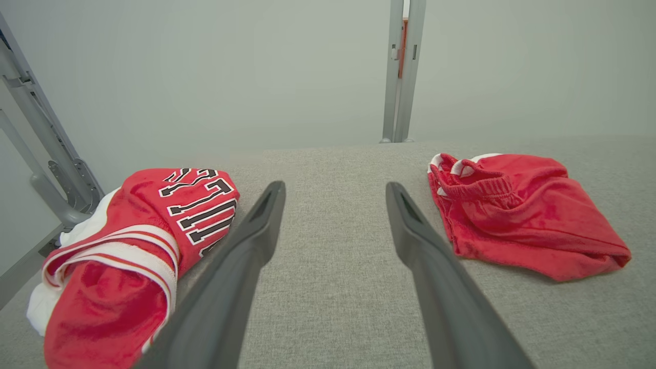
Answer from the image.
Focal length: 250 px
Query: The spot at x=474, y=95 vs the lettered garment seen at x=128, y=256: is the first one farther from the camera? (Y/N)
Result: Y.
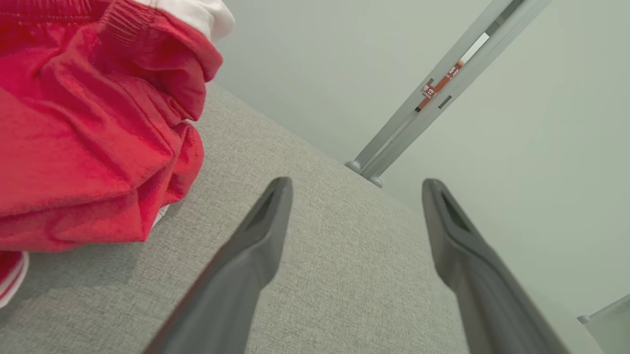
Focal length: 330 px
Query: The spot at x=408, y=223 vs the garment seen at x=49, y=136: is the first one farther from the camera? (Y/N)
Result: Y.
